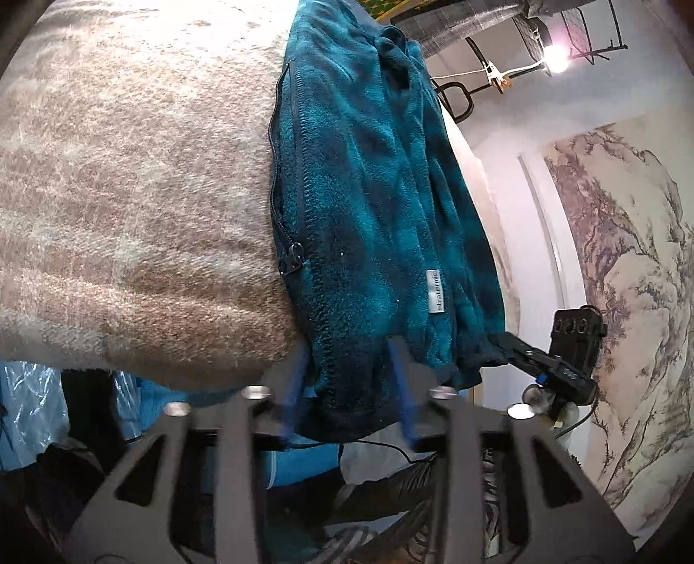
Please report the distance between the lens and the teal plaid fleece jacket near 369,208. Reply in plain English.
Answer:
It's about 5.8in away.
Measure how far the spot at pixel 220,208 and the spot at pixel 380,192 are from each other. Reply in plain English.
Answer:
Close to 3.7in.
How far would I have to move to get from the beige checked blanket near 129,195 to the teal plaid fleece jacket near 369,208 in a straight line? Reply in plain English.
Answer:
I get 5.0in.
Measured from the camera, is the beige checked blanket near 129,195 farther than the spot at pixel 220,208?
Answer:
No
